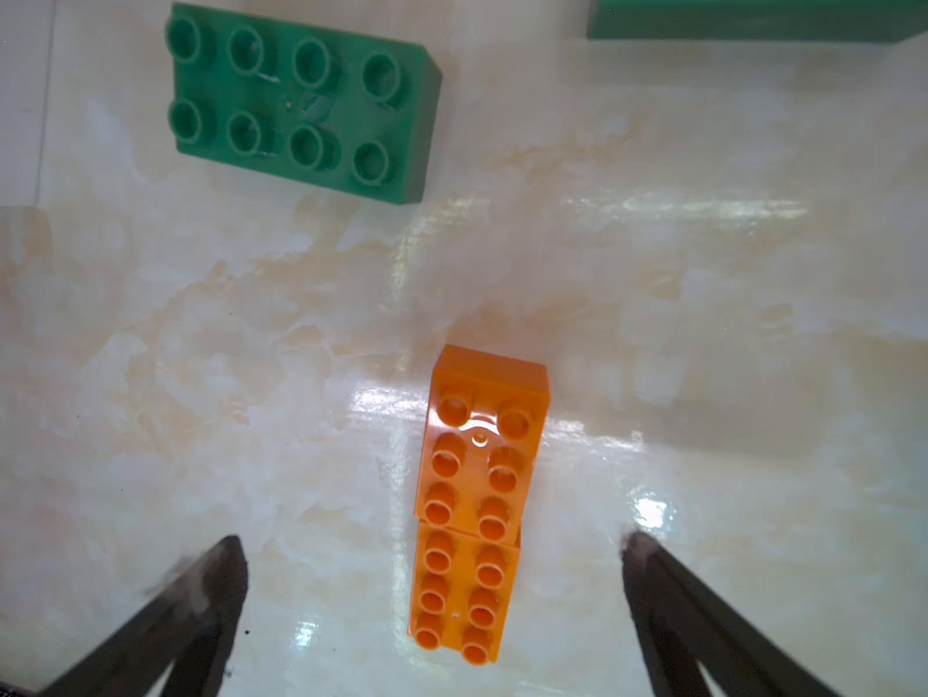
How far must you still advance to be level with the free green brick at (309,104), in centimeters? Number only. 4.4
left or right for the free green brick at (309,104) left
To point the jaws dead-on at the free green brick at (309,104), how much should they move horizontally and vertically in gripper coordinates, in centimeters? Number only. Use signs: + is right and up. -2.9, 9.3
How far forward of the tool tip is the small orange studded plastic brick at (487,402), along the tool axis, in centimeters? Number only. 2.4
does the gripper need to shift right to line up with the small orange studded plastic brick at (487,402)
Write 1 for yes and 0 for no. 1
